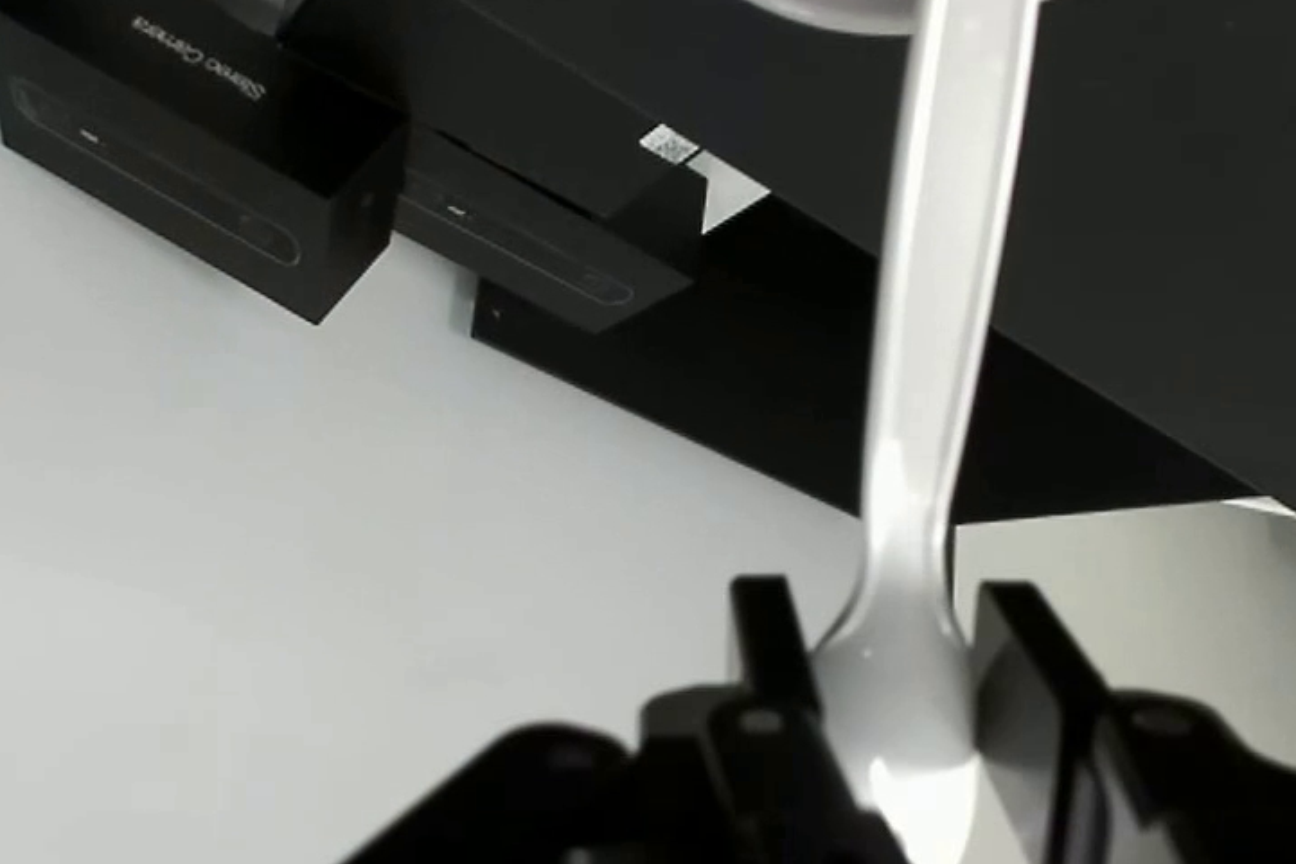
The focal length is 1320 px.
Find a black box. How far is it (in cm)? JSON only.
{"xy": [229, 146], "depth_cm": 64.2}
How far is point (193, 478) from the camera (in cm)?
76.6
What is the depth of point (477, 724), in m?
0.862
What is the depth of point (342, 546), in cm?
81.9
